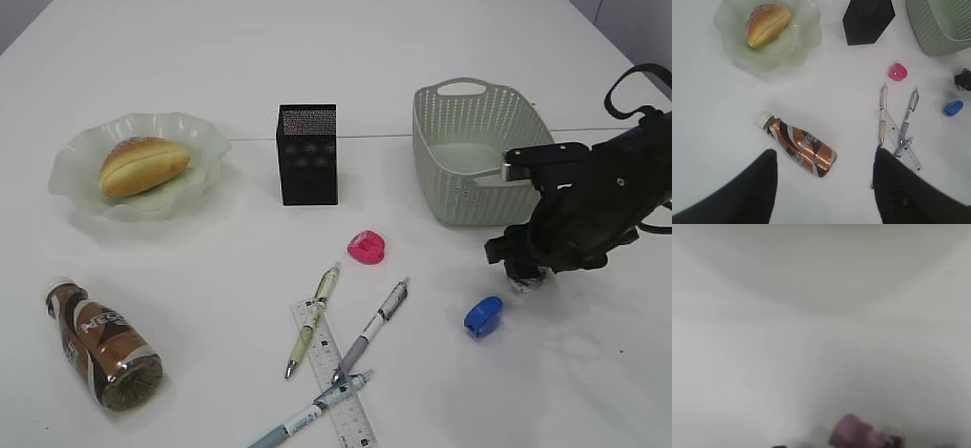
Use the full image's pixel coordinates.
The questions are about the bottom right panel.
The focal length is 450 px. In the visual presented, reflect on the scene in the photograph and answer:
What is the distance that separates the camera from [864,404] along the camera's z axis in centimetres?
12.7

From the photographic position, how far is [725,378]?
13.2cm

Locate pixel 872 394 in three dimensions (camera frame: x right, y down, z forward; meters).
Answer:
(0.014, 0.016, 0.127)

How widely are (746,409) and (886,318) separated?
0.155 ft

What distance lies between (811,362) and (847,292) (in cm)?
2.3

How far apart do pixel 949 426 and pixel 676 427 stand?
0.249ft

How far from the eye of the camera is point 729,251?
136 millimetres

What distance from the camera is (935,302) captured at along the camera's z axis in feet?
0.422

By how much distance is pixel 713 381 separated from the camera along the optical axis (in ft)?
0.433

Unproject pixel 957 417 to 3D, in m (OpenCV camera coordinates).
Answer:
(0.038, 0.023, 0.124)

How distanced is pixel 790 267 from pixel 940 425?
0.062 m

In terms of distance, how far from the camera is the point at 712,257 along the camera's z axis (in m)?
0.137

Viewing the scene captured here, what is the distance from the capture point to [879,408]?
0.414ft

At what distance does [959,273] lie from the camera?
129mm

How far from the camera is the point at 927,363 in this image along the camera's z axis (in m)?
0.126

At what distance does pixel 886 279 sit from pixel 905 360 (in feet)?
0.078

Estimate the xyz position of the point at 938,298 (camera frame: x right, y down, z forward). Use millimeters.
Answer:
(34, -11, 129)

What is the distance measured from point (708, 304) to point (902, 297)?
0.055 meters
